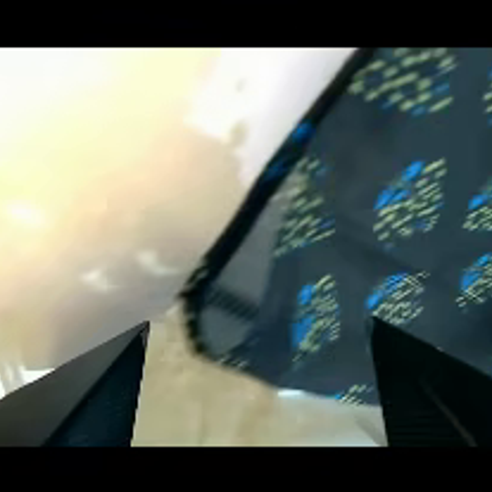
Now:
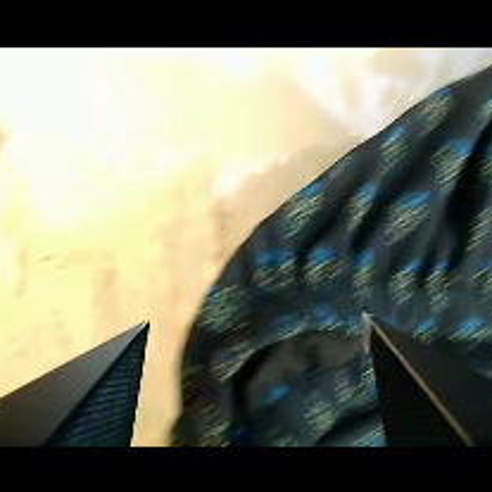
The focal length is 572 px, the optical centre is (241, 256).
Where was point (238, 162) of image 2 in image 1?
[169, 262]
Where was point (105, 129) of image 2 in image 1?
out of view
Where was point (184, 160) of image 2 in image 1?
[45, 276]
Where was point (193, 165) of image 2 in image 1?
[68, 281]
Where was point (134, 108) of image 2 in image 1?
out of view
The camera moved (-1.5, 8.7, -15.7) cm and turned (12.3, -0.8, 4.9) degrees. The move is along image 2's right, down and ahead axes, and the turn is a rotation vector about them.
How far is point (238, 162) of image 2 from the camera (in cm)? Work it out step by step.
Same point in image 1: (169, 262)
Lens distortion: small
With the camera's turn undone = (169, 262) rotated by (-12.3, 0.8, -4.9) degrees = (181, 393)
Parallax in y = 393 - 162 = 231 px
Pixels from centre = 393 - 256 = 137 px
Depth = (focal length * move down - pixels from centre * move ahead) / parallax = (572 * 8.7 - 137 * (-15.7)) / 231 = (4976.4 - (-2150.9)) / 231 = 7127.3 / 231 = 30.9 cm
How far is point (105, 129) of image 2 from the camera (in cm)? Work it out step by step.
Same point in image 1: out of view, so can't triangulate
Estimated depth ≈ 26.5 cm
